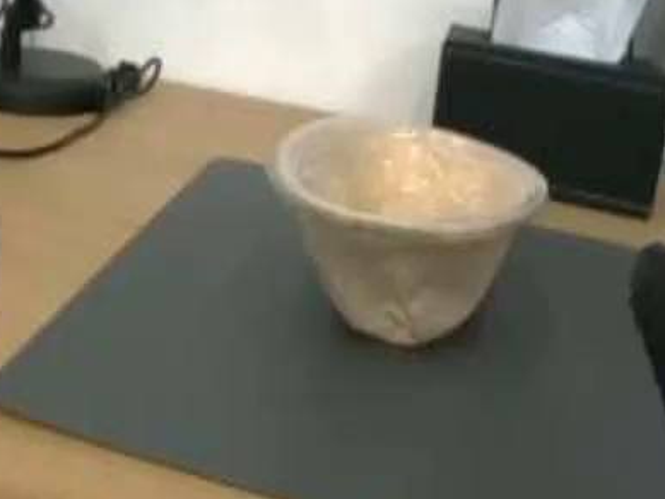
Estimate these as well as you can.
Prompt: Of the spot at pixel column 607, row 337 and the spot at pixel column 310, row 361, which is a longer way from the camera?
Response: the spot at pixel column 607, row 337

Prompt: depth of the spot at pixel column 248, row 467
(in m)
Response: 0.367 metres

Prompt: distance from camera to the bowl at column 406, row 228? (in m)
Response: 0.412 metres

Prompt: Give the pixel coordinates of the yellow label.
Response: not visible

